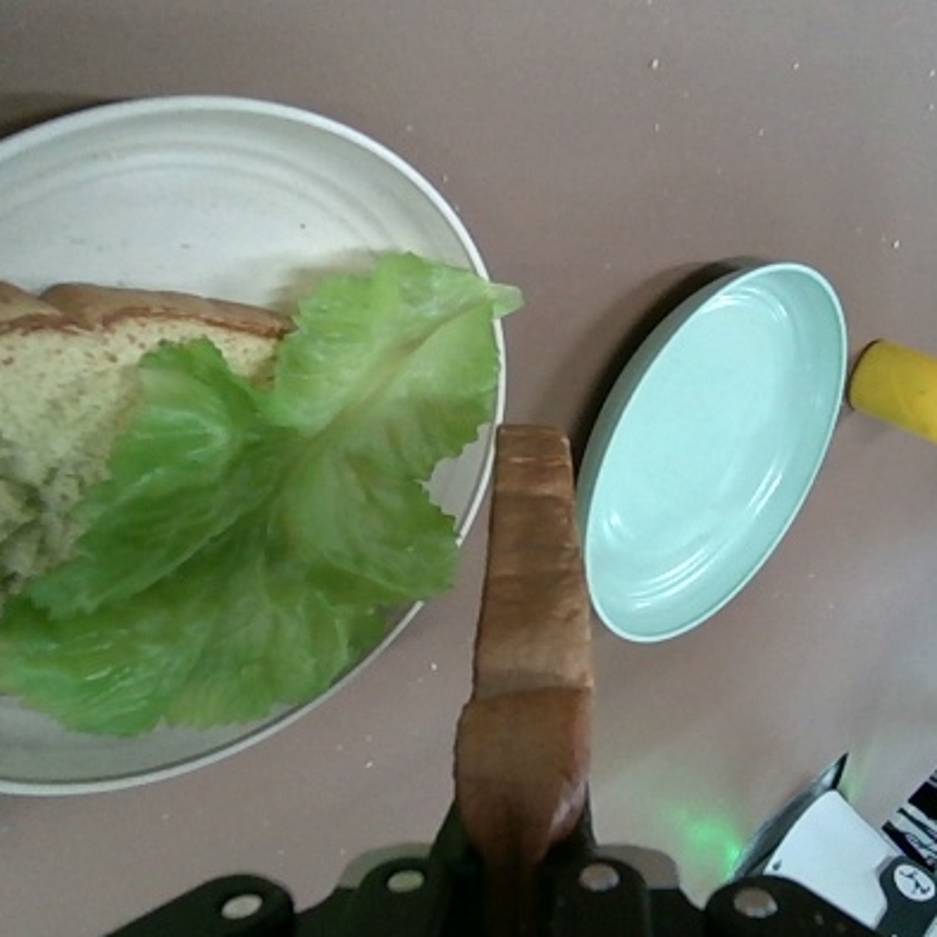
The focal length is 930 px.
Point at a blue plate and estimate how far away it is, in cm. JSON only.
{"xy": [714, 425], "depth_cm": 47.5}
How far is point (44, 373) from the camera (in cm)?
21.1
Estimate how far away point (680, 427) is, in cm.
45.3
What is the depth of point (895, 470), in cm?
71.5
